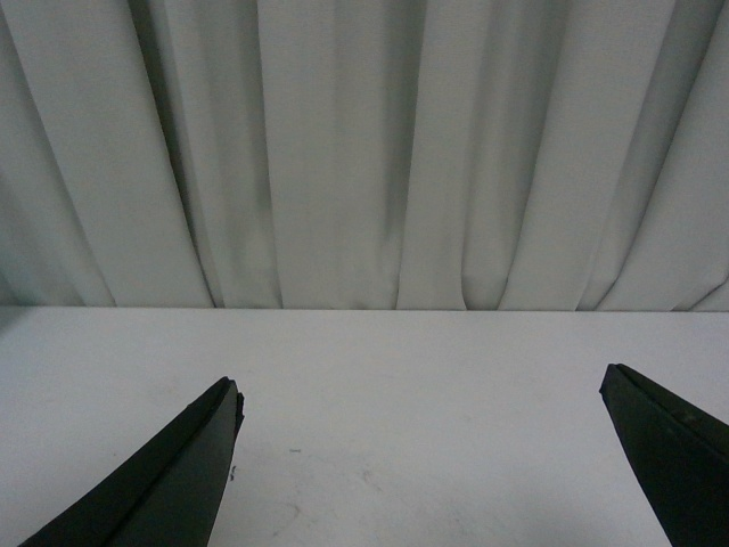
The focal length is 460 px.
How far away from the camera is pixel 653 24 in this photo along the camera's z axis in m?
0.355

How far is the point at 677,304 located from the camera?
0.551 m

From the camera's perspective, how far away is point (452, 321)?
0.550 m

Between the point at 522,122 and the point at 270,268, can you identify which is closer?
the point at 522,122

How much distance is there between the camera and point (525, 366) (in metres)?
0.483

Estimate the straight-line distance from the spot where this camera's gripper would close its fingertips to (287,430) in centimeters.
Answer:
34.0

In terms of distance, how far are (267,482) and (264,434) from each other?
50 mm

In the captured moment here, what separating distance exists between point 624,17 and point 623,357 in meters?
0.335

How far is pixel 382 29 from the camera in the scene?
0.382 meters

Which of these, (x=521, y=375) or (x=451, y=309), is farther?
(x=451, y=309)

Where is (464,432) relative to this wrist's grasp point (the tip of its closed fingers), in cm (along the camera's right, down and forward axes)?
(8.2, 11.6, 30.8)

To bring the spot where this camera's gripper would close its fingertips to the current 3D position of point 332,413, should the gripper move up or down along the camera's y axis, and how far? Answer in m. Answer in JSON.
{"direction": "down", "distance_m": 0.104}

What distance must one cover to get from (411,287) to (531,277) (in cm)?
13.8

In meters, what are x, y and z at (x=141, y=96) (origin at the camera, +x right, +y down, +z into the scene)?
(-0.208, -0.170, 0.419)

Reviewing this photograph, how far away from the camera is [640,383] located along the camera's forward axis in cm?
8.9

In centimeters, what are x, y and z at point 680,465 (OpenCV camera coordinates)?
(5.5, 3.3, 7.8)

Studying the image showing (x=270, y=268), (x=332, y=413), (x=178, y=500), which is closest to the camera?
(x=178, y=500)

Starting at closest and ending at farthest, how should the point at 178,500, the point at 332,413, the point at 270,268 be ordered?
1. the point at 178,500
2. the point at 332,413
3. the point at 270,268

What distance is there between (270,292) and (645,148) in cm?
43.1

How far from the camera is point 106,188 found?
469 millimetres

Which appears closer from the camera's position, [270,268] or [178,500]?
[178,500]

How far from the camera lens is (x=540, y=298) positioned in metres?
0.546

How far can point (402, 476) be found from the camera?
0.369 meters

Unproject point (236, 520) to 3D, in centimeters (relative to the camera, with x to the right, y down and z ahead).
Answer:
(-9.7, 18.1, 33.9)

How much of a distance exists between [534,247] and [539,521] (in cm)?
27.3

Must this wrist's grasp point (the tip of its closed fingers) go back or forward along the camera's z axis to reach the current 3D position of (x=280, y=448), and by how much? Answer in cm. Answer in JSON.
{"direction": "forward", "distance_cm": 29.3}

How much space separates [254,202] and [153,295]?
0.196 meters
